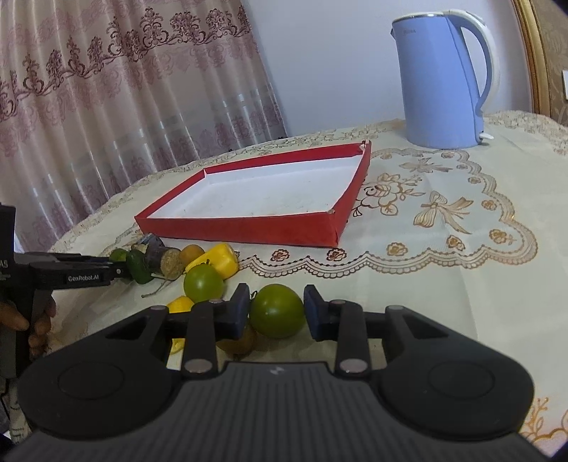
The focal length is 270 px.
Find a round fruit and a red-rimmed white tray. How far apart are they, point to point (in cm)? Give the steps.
Round fruit: at (277, 310), depth ≈ 13.2 cm
Red-rimmed white tray: at (296, 198), depth ≈ 33.4 cm
Gap across the image ≈ 8.3 cm
Depth gap = 33.4 − 13.2 = 20.2 cm
Distance = √(gap across the image² + depth gap²) = √(8.3² + 20.2²) = 21.8 cm
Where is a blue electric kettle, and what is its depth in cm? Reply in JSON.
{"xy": [442, 101], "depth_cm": 32.2}
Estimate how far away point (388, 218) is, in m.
0.242
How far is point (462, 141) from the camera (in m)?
0.335
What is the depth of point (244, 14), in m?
1.099
